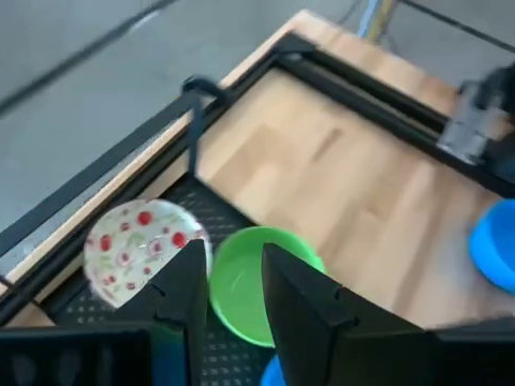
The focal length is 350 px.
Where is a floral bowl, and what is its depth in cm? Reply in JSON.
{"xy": [134, 249], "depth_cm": 38.5}
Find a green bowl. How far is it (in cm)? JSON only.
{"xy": [249, 288], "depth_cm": 38.3}
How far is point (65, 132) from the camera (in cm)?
152.8
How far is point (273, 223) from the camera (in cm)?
43.6
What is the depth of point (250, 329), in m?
0.359
